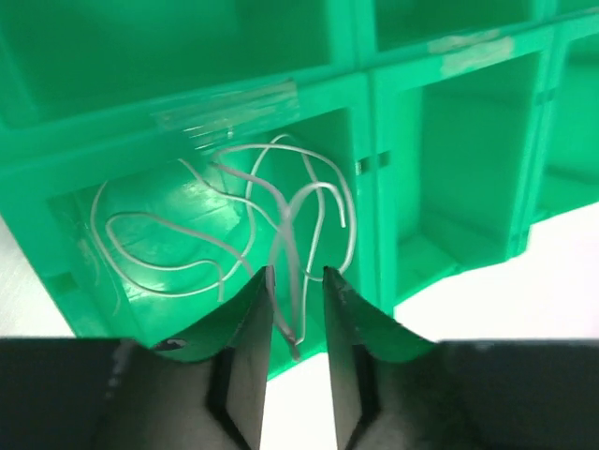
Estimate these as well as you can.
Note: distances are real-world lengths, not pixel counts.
I want to know how far the spot at (49,247) is from the spot at (565,149). Round it. Tell me briefly.
Answer: I'd say 0.36 m.
I want to know how far the spot at (111,57) is from the spot at (313,23). Round it. Tell me briefly.
Answer: I'd say 0.09 m.
I want to know how far the spot at (65,157) is from the spot at (571,157). Round it. Tell me briefly.
Answer: I'd say 0.35 m.
